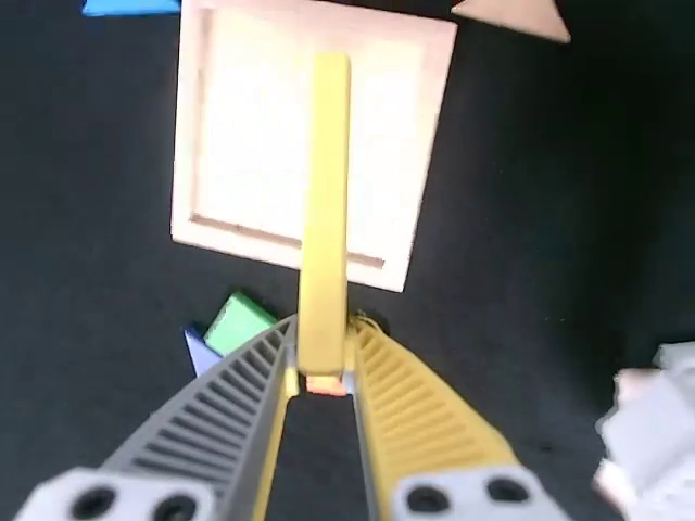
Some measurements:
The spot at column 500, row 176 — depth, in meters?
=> 0.223
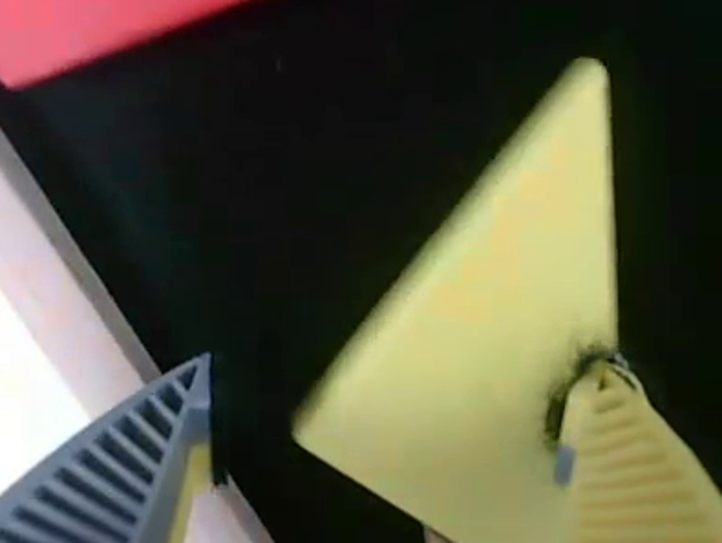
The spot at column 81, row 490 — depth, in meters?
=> 0.094
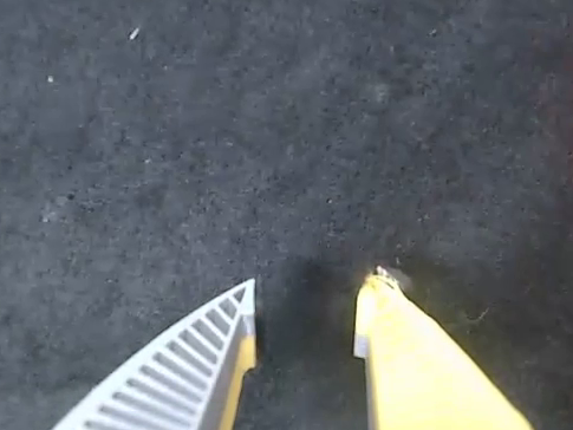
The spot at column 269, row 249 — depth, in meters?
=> 0.133
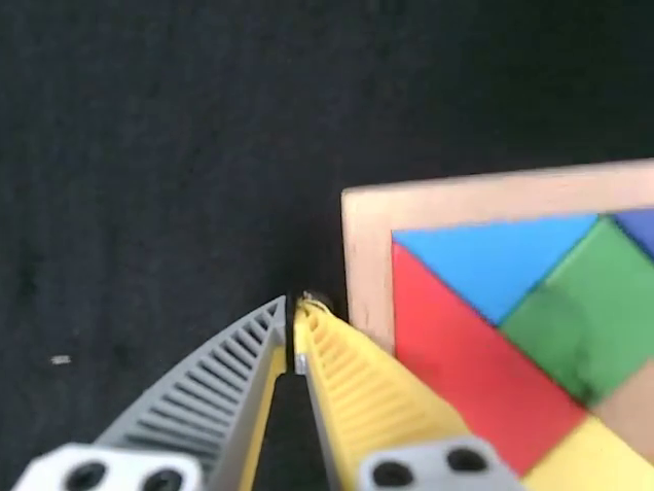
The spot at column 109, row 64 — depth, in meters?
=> 0.102
